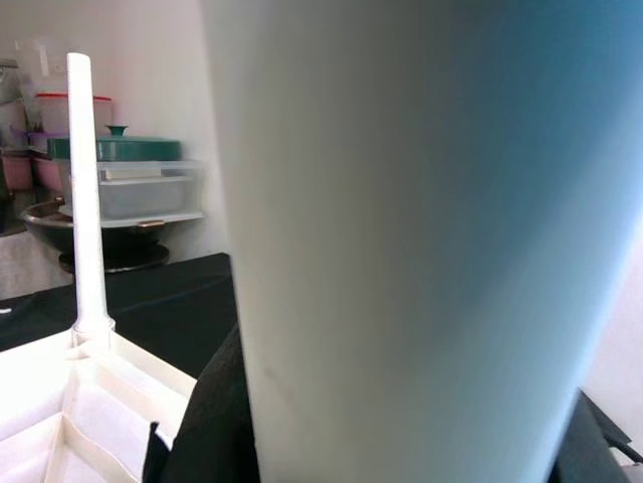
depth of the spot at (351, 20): 46 millimeters.
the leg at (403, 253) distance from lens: 52 millimeters.
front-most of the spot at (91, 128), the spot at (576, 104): The spot at (576, 104).
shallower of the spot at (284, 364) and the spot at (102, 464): The spot at (284, 364).
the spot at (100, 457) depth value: 362 millimeters.
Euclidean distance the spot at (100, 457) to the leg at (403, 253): 419 millimeters.
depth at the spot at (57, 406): 406 millimeters.
